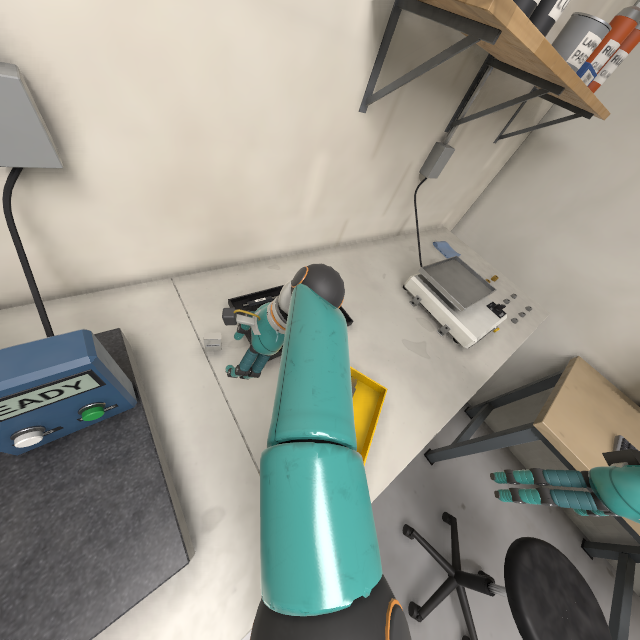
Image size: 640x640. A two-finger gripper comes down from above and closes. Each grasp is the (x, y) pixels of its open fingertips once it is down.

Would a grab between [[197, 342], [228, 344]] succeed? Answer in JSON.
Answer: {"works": true}

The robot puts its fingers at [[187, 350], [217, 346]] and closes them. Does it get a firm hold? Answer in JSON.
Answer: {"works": false, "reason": "finger_hits_object"}

